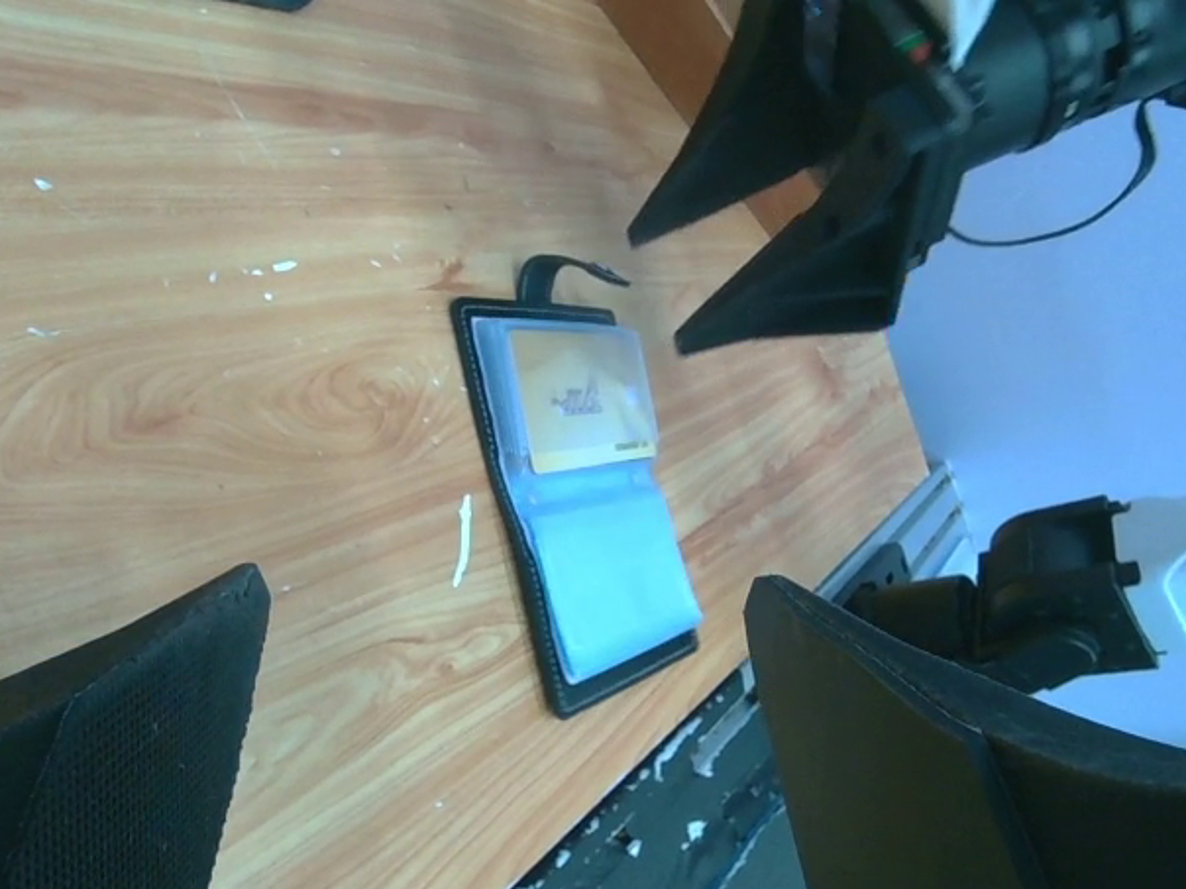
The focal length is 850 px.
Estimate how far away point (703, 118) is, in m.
0.319
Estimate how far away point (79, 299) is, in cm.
21.3
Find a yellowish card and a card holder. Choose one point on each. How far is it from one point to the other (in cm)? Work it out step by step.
Yellowish card: at (586, 401), depth ≈ 34.0 cm
Card holder: at (586, 515), depth ≈ 32.9 cm
Difference across the image ≈ 4.5 cm
Depth difference = 34.0 - 32.9 = 1.1 cm
Total distance = sqrt(difference across the image^2 + depth difference^2) = sqrt(4.5^2 + 1.1^2) = 4.6 cm
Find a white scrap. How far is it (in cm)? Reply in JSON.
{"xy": [464, 511], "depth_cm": 29.7}
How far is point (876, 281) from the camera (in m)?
0.295
